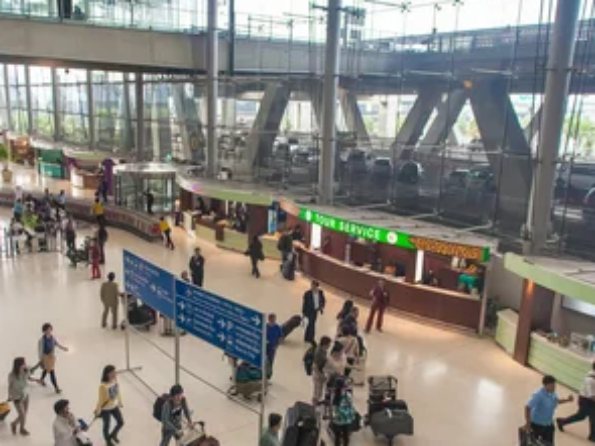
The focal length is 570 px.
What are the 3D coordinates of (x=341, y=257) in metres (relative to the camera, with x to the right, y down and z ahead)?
(1.15, 0.95, 15.88)

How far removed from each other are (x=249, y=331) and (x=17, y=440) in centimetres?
373

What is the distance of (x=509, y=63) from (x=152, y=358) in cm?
1062

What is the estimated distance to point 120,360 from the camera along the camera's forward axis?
1065 cm

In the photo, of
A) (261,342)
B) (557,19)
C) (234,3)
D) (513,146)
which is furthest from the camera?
(234,3)

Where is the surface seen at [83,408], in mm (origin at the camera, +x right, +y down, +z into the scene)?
(-3420, 2959, 8783)

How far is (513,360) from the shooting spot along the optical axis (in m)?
11.8

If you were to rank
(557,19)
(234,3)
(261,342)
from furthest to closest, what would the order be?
(234,3)
(557,19)
(261,342)

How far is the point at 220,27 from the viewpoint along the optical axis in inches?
866

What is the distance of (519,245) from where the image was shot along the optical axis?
13.0 meters

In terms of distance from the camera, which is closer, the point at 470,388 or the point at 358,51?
the point at 470,388

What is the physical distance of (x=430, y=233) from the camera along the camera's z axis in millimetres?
13730

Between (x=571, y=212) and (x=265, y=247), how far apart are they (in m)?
9.34

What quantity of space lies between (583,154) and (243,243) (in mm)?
10848

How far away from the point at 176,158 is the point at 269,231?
896 cm

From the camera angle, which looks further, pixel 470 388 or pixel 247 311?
pixel 470 388

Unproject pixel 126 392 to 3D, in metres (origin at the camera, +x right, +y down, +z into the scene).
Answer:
(-2.92, 2.87, 9.39)

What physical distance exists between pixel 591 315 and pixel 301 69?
51.3 ft

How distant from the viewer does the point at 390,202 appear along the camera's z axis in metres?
16.7

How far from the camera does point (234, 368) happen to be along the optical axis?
31.7ft

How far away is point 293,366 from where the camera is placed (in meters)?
11.0

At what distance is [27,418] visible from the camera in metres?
8.31

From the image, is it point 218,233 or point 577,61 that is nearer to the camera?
point 577,61
